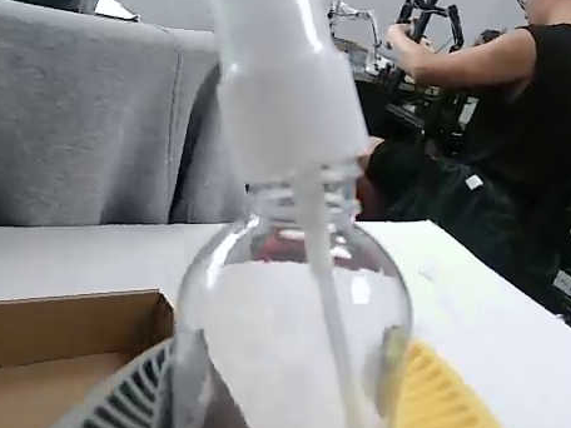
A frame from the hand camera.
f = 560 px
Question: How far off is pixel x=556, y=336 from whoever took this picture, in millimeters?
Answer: 633 mm

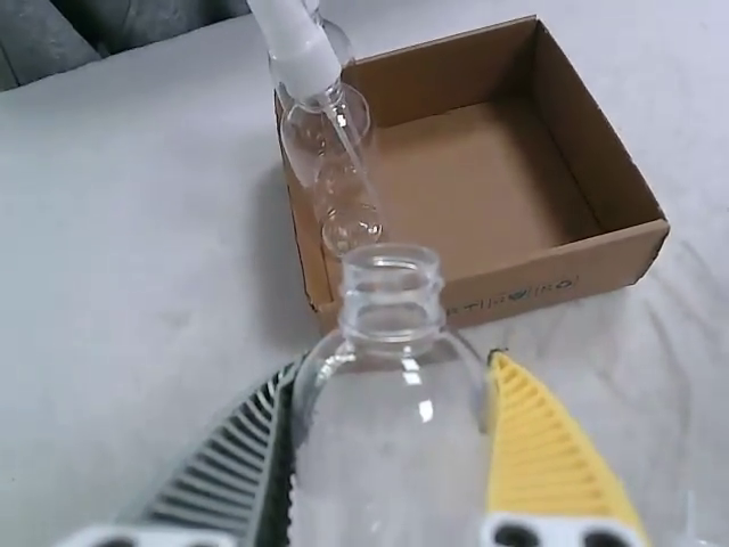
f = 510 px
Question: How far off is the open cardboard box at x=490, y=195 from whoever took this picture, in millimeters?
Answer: 293 mm

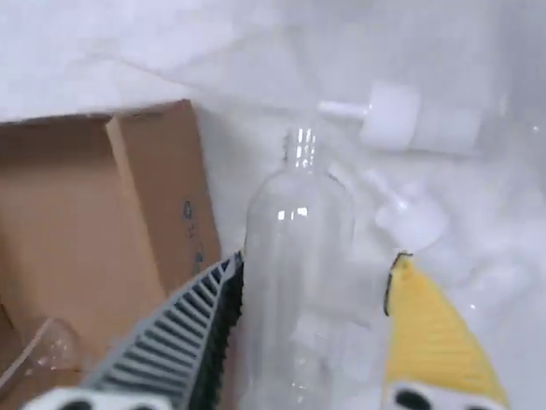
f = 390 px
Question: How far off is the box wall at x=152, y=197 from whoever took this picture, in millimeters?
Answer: 142 mm

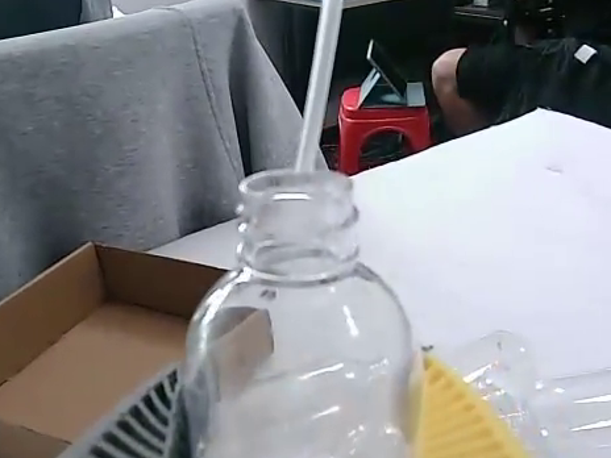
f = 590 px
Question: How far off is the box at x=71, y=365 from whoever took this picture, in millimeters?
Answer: 412 mm

